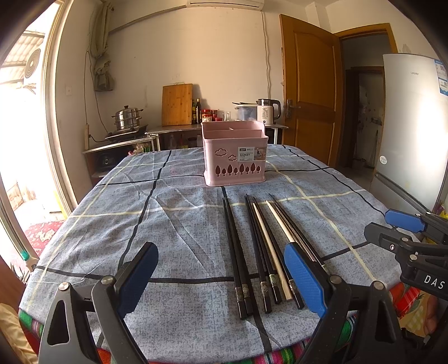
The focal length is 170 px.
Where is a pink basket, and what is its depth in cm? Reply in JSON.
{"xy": [235, 147], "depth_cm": 36.2}
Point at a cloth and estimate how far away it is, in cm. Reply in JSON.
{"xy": [156, 197], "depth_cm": 34.3}
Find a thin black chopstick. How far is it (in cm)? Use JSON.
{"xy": [240, 300], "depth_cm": 15.5}
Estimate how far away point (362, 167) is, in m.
2.658
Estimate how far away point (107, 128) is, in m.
1.472
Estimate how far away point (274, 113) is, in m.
1.304
